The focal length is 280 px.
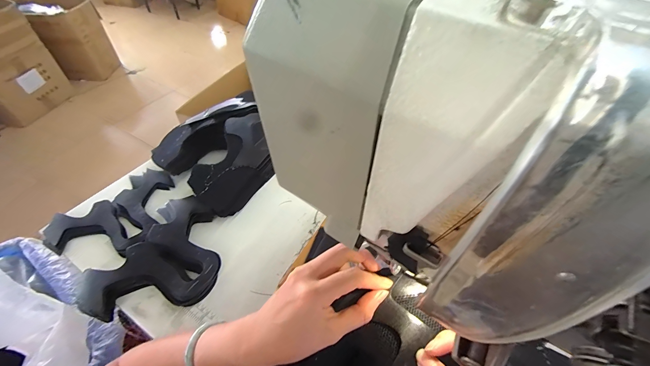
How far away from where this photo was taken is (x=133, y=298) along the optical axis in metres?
0.430

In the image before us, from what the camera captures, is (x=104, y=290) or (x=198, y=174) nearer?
(x=104, y=290)

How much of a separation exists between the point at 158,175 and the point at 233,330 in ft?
1.521

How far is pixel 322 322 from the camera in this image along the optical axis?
22.7 centimetres

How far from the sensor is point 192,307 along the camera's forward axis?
1.404 ft

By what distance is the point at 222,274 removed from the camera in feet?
1.518

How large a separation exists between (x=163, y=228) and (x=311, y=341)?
1.160ft

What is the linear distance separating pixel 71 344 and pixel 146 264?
183 mm

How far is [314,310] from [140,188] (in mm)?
508

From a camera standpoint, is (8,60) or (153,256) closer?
(153,256)

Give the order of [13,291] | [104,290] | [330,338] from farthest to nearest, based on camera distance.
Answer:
[13,291] > [104,290] > [330,338]

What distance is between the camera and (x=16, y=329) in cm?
48.9

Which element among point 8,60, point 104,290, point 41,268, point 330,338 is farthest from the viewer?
point 8,60

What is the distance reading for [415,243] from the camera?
147 millimetres

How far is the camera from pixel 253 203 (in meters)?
0.568

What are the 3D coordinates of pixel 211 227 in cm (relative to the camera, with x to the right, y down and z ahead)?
(-21.2, 8.4, 52.5)

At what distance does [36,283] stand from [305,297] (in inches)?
29.94

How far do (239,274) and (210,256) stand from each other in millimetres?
56

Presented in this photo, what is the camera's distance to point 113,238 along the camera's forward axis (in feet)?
1.597

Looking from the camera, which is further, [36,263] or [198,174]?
[36,263]

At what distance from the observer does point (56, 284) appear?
62.6 cm

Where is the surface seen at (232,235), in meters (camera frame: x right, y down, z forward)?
(-0.169, 0.095, 0.511)

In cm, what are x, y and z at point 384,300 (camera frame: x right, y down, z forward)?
(5.2, 10.4, 24.8)
